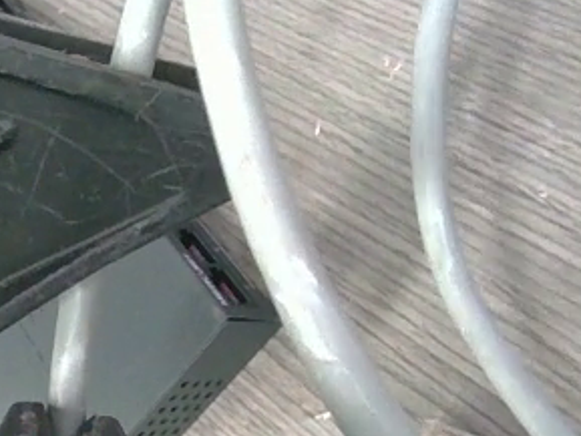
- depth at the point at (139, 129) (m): 0.123
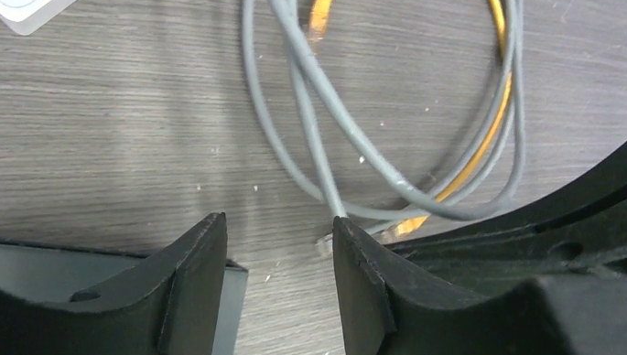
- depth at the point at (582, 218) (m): 0.145
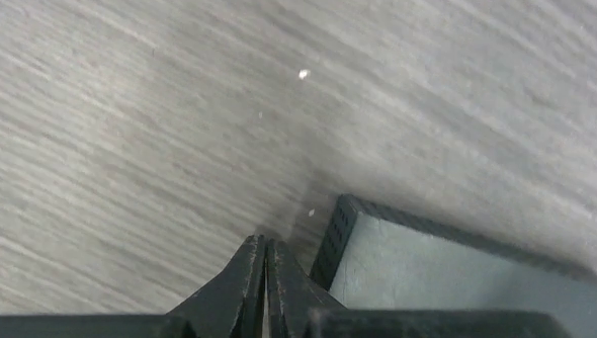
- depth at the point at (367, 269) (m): 0.132
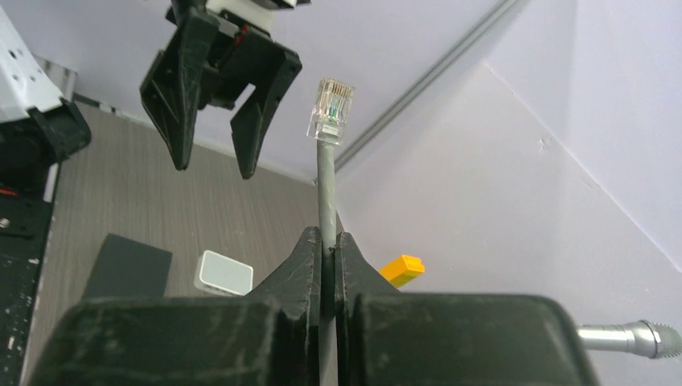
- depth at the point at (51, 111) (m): 0.435
